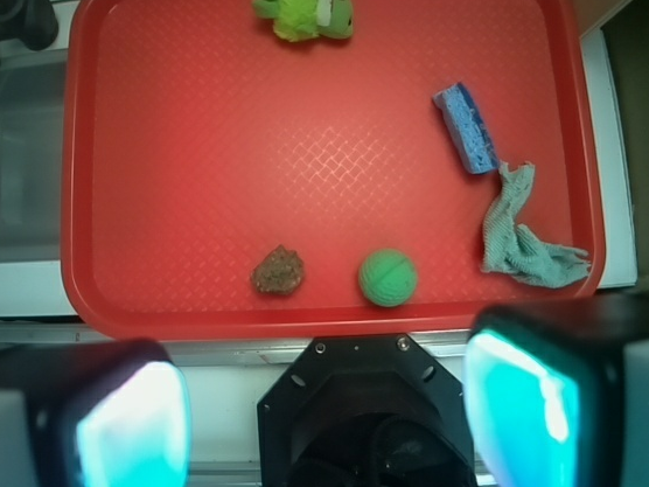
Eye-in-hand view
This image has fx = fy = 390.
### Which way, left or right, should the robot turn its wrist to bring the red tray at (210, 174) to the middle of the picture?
Left.

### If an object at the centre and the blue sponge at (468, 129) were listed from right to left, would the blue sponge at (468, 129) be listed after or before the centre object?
Before.

